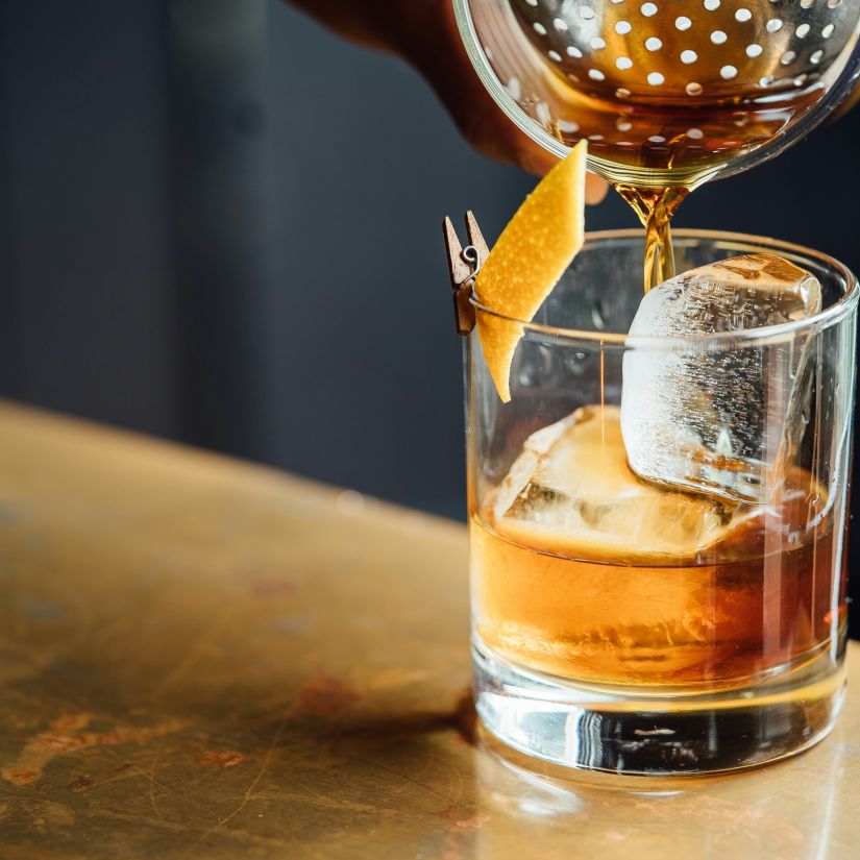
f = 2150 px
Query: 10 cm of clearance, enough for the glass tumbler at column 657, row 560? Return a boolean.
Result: true
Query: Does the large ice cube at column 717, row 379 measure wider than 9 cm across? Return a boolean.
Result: false
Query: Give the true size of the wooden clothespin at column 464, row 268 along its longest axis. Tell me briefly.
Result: Roughly 2.7 cm.
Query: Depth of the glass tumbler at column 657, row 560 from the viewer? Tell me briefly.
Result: 44.2 cm or so.
